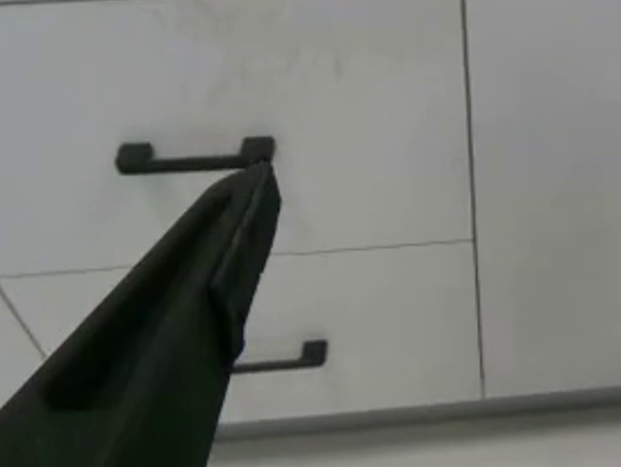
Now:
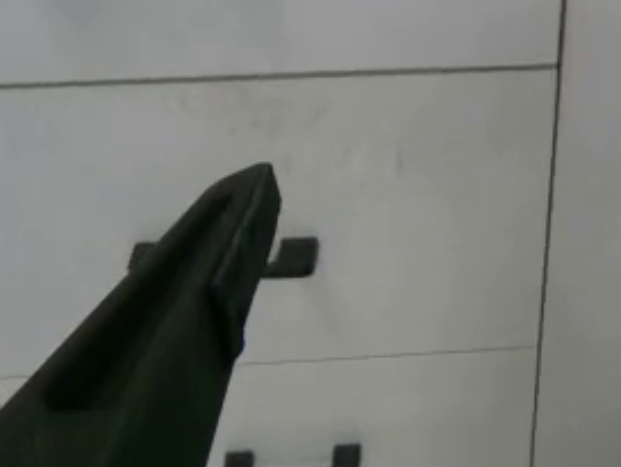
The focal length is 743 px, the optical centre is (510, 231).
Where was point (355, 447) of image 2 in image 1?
[322, 343]
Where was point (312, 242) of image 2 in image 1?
[269, 140]
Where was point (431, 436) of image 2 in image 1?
[388, 331]
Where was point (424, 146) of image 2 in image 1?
[356, 50]
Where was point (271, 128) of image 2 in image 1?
[229, 37]
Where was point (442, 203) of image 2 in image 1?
[376, 103]
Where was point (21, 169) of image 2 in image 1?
[23, 77]
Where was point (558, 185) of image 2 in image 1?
[473, 84]
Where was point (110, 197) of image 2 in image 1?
[98, 101]
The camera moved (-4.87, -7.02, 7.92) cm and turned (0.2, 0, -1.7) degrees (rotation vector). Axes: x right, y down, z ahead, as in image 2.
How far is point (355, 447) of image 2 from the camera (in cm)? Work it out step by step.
In image 1: (322, 343)
Lens distortion: small
Corrected for the turn = (322, 343) rotated by (-0.2, 0, 1.7) degrees = (319, 340)
Shift in y = 340 − 447 = -107 px
Pixels from centre = 340 − 231 = 109 px
Depth = (focal length × move down − pixels from centre × move ahead) / shift = (743 × (-7.02) − 109 × 7.92) / (-107) = (-5215.86 − 863.28) / (-107) = -6079.14 / (-107) = 56.8 cm
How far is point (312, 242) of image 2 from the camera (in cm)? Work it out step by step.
In image 1: (269, 140)
Lens distortion: small
Corrected for the turn = (269, 140) rotated by (-0.2, 0, 1.7) degrees = (272, 136)
Shift in y = 136 − 242 = -106 px
Pixels from centre = 136 − 231 = -95 px
Depth = (focal length × move down − pixels from centre × move ahead) / shift = (743 × (-7.02) − (-95) × 7.92) / (-106) = (-5215.86 − (-752.4)) / (-106) = -4463.46 / (-106) = 42.1 cm
